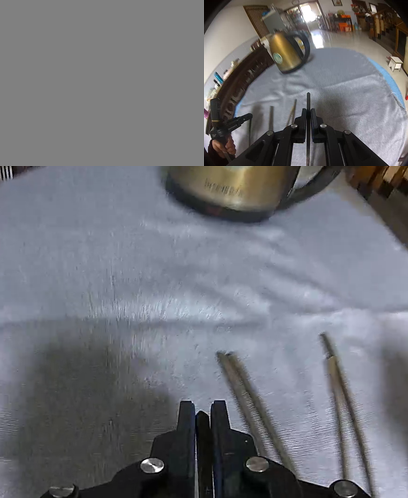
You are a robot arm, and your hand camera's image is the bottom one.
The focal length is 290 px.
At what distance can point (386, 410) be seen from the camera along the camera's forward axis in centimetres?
22.7

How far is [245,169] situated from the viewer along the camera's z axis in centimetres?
28.1

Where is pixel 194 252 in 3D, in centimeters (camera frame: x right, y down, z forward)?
(-0.9, -8.0, 28.0)

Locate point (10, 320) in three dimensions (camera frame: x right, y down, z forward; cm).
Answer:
(-15.3, -1.0, 19.0)

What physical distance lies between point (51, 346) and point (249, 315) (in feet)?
0.539

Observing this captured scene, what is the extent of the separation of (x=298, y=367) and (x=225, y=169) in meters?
0.223

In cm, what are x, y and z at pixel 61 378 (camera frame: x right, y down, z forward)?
(-9.7, 3.2, 17.8)

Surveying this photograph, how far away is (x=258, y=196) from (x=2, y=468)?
0.361 m

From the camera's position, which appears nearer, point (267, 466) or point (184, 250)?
point (267, 466)

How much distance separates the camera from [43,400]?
6.52 inches

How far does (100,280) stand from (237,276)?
0.423 feet

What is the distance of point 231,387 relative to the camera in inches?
8.10

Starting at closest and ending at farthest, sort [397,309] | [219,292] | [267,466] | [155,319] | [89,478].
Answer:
1. [267,466]
2. [89,478]
3. [155,319]
4. [219,292]
5. [397,309]

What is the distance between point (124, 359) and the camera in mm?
198

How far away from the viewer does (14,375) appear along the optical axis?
168 mm

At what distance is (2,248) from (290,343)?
0.293m

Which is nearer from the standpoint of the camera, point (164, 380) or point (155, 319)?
point (164, 380)

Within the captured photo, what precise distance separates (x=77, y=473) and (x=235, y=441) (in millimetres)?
114

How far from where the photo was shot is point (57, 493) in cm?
6.0

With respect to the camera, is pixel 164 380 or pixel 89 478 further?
pixel 164 380

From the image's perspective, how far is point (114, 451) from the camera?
6.34 inches

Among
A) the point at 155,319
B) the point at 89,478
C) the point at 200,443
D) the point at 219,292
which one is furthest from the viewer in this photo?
the point at 219,292

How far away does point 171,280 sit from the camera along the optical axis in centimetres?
25.0
